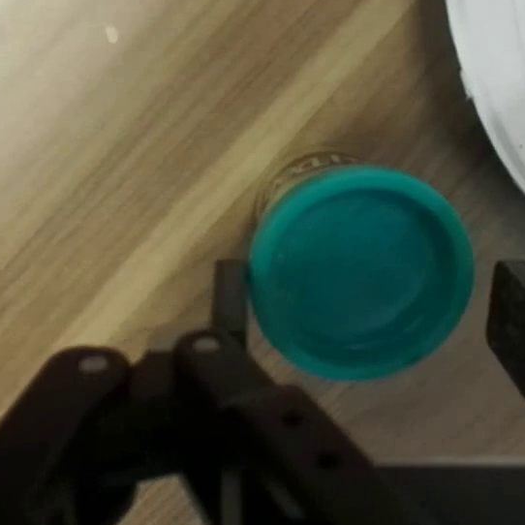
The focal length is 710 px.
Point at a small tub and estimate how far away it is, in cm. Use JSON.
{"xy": [360, 271], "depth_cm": 16.2}
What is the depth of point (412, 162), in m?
0.21
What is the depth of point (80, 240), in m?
0.21
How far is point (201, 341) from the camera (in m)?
0.12
